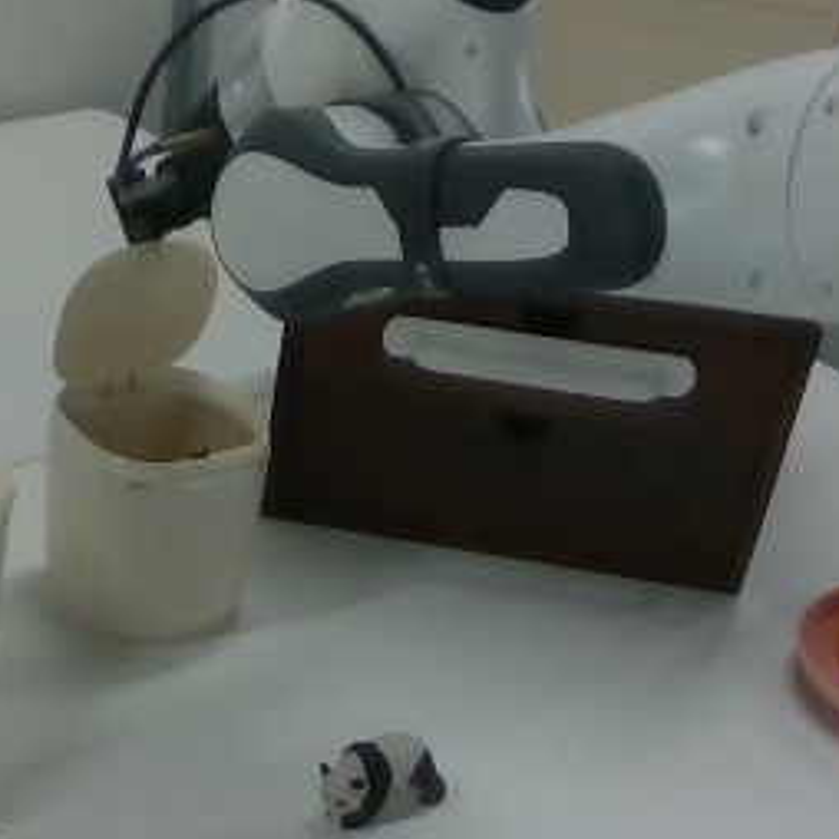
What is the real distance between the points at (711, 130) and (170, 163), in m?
0.419
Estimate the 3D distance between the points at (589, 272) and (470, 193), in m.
0.064
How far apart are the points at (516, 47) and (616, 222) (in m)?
0.191
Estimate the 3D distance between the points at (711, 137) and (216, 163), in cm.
37.6
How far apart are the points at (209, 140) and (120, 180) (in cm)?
6.9
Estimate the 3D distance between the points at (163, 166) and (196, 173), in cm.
2.9
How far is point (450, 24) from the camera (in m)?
0.952
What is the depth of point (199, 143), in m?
1.124
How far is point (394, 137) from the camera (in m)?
0.951
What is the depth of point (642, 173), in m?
0.808
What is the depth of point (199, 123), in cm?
112.2
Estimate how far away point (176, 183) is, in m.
1.151
